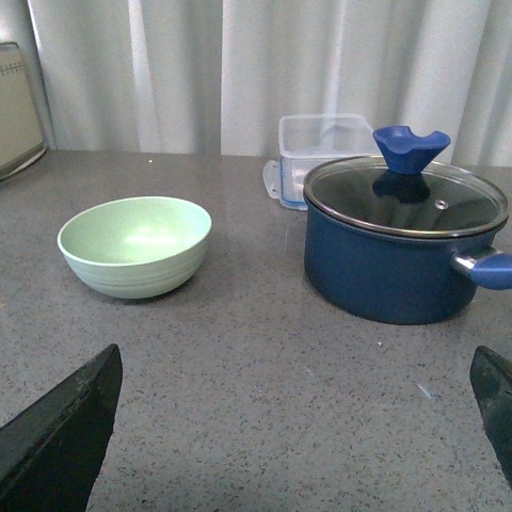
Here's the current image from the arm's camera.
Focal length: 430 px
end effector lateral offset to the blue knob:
Right 11.3 centimetres.
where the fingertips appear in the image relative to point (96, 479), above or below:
Above.
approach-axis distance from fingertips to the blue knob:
25.7 centimetres.
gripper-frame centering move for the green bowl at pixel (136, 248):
Left 13.2 centimetres / down 14.0 centimetres.
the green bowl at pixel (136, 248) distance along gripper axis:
31.4 centimetres.
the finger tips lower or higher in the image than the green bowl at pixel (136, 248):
Lower.
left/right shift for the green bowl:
Left 13.2 centimetres.
